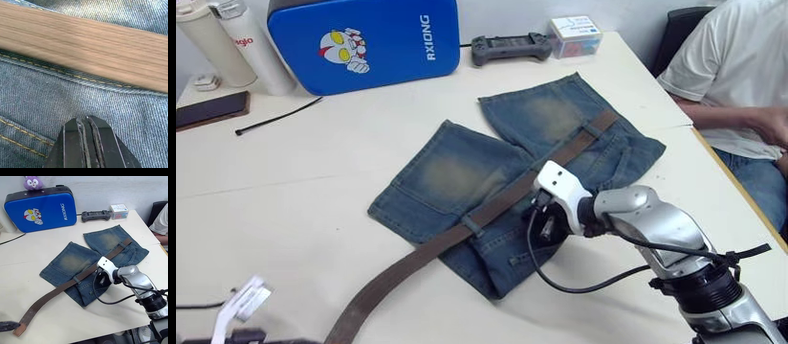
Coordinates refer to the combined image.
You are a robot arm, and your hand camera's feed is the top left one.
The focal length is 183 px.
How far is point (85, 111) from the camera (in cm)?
10.0
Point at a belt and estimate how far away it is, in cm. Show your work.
Position in the image: (86, 49)
Edges: (76, 68), (88, 19)
Span in the image = sqrt((88 - 76)^2 + (68 - 19)^2) = 50 px
Physical span ≈ 2.9 cm
Distance = focal length * physical span / span in the image = 183 * 2.9 / 50 = 10.6 cm
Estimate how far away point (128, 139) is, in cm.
9.4
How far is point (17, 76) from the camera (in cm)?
10.3
